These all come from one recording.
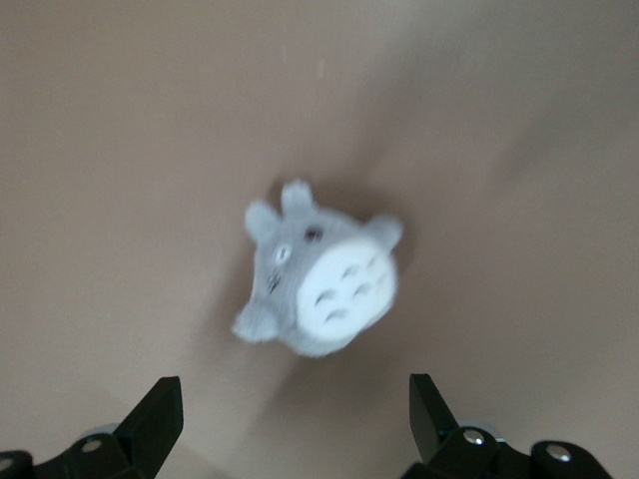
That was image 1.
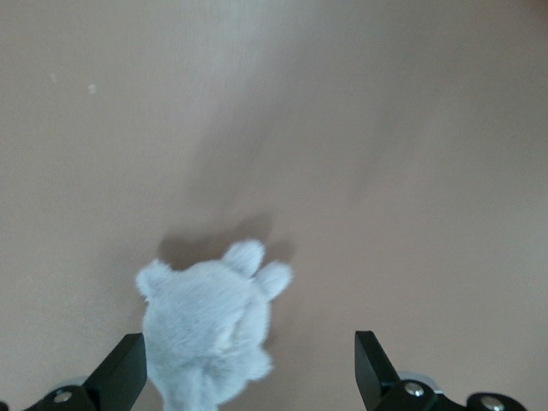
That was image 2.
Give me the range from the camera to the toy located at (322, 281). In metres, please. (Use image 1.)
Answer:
0.200
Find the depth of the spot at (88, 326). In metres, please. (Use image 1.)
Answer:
0.343
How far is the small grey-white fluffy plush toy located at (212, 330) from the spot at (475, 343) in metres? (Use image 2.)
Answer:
0.256
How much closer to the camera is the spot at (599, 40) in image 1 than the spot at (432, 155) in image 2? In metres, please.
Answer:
0.080
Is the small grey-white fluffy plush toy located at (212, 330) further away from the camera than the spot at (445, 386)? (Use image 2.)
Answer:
nope
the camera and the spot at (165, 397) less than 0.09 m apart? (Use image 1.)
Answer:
nope
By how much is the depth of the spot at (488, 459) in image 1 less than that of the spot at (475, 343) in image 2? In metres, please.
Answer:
0.228
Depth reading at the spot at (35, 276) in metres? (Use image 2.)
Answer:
0.251
